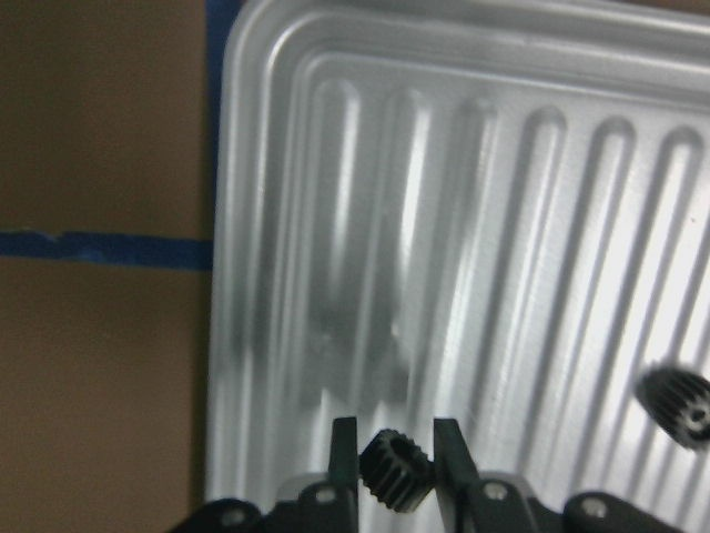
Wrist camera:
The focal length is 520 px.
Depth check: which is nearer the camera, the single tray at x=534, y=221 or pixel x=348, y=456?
pixel x=348, y=456

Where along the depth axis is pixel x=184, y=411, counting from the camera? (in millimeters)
175

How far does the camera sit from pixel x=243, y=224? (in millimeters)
155

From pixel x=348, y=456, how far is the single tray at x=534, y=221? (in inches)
3.4

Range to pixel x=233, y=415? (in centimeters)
17.2

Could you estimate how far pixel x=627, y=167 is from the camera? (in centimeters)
15.1

